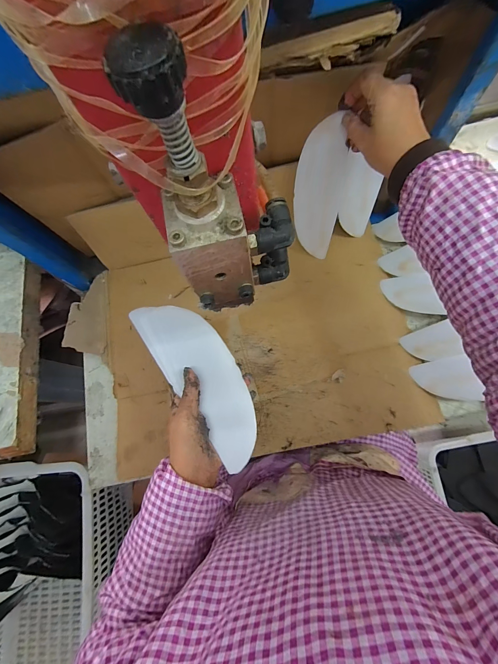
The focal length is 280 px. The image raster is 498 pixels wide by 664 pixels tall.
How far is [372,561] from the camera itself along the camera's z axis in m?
0.206

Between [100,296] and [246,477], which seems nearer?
[246,477]

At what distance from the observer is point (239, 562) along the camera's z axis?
0.844ft

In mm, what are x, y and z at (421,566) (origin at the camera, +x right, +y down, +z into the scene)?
(124, 169, 199)

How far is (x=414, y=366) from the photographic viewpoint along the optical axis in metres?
0.454

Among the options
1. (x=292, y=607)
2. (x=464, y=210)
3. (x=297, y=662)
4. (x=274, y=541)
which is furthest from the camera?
(x=274, y=541)

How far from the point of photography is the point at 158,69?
0.064m

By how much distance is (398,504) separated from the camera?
27.0 centimetres

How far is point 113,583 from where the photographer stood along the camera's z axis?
302 mm

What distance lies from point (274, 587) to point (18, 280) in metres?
0.623

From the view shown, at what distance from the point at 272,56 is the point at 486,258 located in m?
0.255

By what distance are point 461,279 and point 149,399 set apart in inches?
18.29

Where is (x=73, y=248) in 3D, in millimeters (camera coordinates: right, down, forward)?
(-321, -152, 504)

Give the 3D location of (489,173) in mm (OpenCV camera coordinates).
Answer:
(209, -138, 241)

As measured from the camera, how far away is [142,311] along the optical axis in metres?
0.360

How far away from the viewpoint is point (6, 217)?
0.398 m

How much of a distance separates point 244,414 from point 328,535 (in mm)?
144

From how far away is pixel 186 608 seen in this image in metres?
0.224

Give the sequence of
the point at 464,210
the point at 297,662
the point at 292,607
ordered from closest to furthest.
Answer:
the point at 297,662 < the point at 292,607 < the point at 464,210

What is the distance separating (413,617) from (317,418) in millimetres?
287

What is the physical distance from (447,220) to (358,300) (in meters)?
0.245

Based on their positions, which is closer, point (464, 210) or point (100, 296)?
point (464, 210)

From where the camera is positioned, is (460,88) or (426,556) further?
(460,88)
